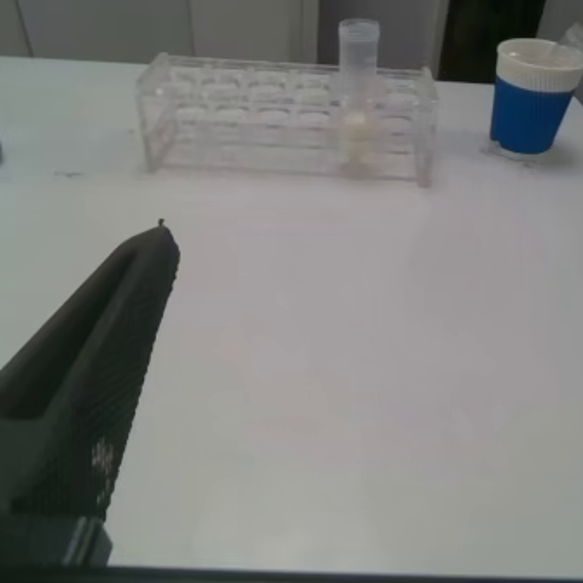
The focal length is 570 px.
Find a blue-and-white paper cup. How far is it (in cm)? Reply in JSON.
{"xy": [540, 72], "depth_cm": 46.1}
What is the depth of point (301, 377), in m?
0.317
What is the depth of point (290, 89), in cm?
48.1
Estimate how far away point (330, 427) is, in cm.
29.3
